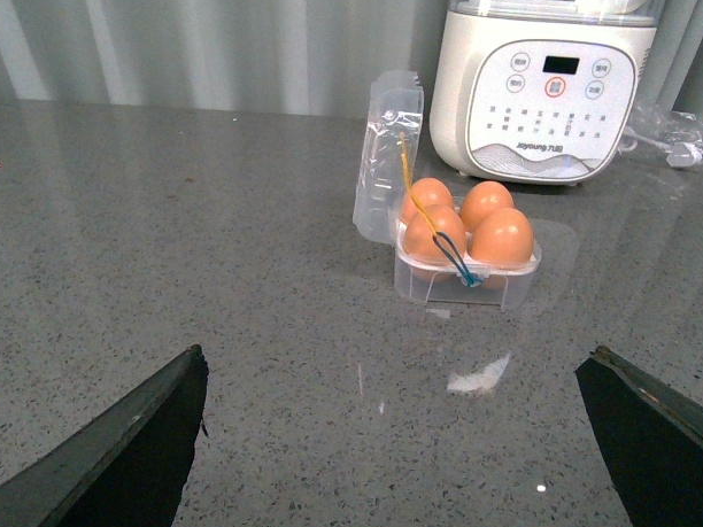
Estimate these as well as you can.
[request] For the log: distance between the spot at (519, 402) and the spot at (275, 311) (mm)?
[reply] 159 mm or so.
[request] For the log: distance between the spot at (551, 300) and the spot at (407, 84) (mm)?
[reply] 185 mm or so.
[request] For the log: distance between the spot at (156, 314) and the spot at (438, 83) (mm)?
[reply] 395 mm or so.
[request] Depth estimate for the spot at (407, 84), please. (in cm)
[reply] Roughly 26 cm from the viewpoint.
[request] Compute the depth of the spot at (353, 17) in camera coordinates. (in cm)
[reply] It's roughly 67 cm from the lens.
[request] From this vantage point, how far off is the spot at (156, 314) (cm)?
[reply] Somewhere near 30 cm.
